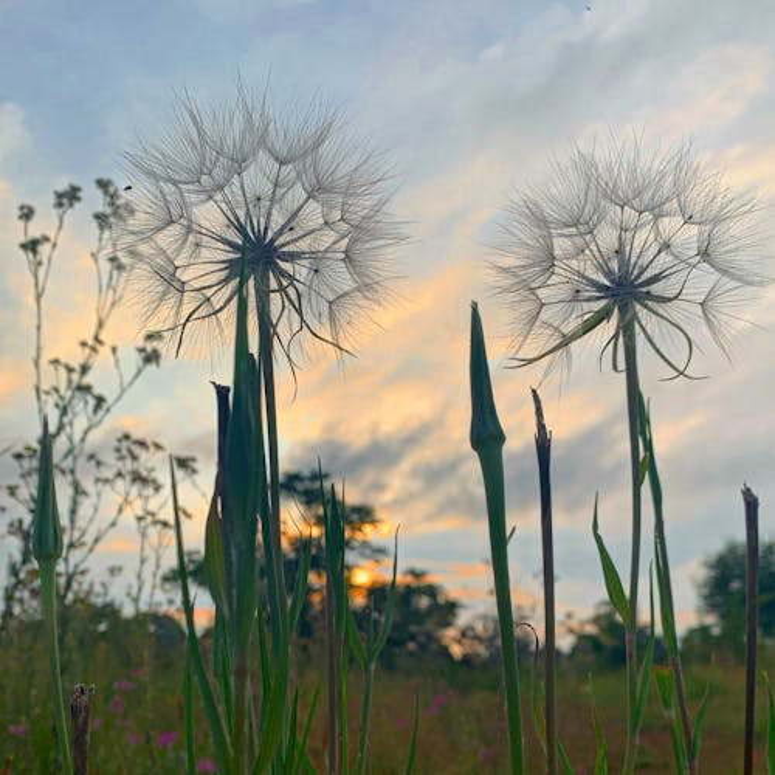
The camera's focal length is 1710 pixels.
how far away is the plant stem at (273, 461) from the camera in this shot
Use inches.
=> 24.1 in
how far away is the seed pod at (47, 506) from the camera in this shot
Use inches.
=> 23.4 in
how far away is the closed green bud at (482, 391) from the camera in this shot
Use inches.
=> 22.3 in
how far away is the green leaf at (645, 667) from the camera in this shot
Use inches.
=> 27.8 in
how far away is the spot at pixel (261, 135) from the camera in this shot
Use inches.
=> 33.0 in
